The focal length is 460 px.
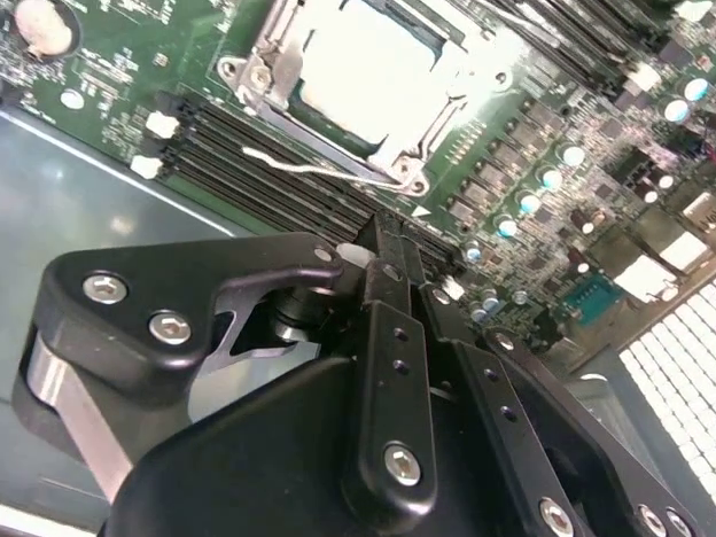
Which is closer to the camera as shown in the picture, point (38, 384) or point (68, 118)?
point (38, 384)

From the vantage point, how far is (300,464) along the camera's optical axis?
63 mm

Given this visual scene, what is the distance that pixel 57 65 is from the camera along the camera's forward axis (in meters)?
0.183

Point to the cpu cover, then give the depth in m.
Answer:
[275, 53], 0.174 m

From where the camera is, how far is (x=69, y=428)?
69mm

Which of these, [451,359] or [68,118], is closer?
[451,359]

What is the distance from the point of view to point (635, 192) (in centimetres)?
20.2

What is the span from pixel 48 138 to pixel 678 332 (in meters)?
0.281

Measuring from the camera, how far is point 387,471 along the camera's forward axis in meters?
0.060

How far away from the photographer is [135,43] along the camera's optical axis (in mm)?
178

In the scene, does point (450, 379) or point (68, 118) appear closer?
point (450, 379)

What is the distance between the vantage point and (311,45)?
17.1 cm

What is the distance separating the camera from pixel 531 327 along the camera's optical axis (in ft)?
0.822

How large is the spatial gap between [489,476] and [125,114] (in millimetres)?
197

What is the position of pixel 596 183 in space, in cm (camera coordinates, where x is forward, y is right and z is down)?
(20.5, 10.8, -3.9)

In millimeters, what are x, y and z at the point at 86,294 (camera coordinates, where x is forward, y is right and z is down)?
(67, -40, 4)

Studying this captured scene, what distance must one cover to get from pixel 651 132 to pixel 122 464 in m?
0.221

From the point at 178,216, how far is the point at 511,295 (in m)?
0.170
